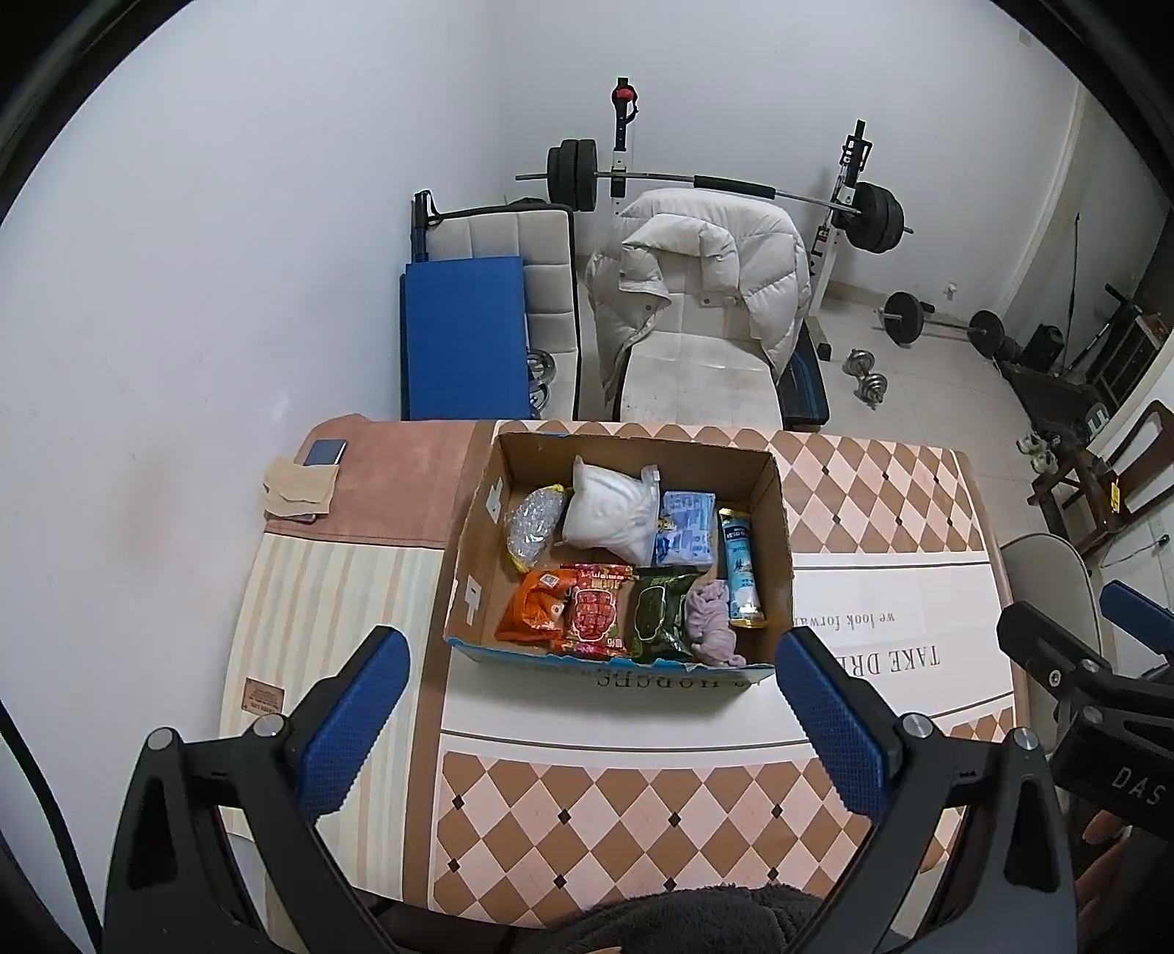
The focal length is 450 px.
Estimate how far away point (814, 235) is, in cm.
178.2
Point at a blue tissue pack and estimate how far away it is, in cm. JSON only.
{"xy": [685, 533], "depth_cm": 51.6}
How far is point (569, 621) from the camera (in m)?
0.480
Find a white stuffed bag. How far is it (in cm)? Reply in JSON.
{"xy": [610, 506], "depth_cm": 49.9}
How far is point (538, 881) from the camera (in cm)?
34.4
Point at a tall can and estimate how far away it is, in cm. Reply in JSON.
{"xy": [742, 572], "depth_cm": 48.2}
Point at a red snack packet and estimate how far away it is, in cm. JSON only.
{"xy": [596, 609], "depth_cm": 47.1}
